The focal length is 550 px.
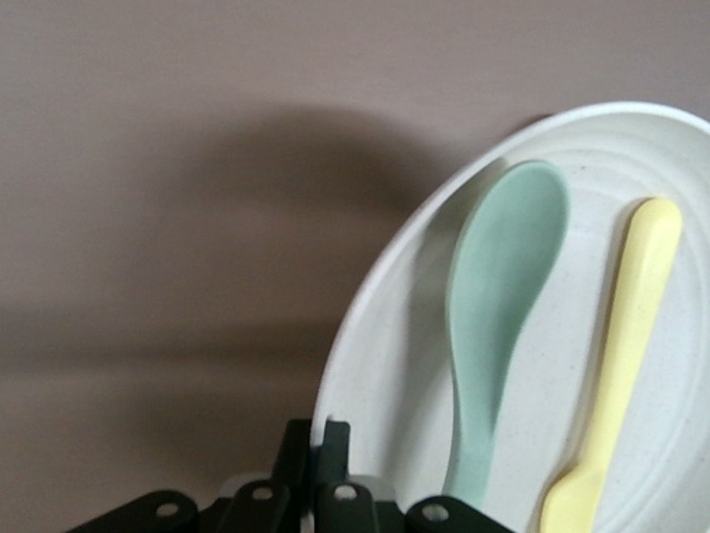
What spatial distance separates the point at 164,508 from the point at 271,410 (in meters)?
0.161

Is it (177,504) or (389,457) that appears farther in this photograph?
(389,457)

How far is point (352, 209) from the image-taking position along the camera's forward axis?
0.261 metres

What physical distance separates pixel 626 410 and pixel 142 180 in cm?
21.0

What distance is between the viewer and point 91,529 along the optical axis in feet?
0.346

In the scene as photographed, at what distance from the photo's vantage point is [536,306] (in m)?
0.170

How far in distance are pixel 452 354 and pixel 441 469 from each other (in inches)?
1.91

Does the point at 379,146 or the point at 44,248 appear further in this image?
the point at 379,146

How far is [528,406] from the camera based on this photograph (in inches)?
7.21

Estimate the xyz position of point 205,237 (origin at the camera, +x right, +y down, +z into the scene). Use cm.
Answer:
(-6.6, -1.3, 24.1)

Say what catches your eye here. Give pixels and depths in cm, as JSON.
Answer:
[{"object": "fork", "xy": [613, 373], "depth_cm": 18.6}, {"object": "plate", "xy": [698, 401], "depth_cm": 20.3}]

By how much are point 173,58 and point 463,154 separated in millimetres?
143

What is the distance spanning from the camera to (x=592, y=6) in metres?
0.280

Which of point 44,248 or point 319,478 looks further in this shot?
point 44,248

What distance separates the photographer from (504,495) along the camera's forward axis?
0.193 m

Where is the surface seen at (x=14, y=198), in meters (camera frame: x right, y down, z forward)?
(-0.134, -0.027, 0.212)

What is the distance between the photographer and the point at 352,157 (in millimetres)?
255

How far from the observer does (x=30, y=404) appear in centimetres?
23.1
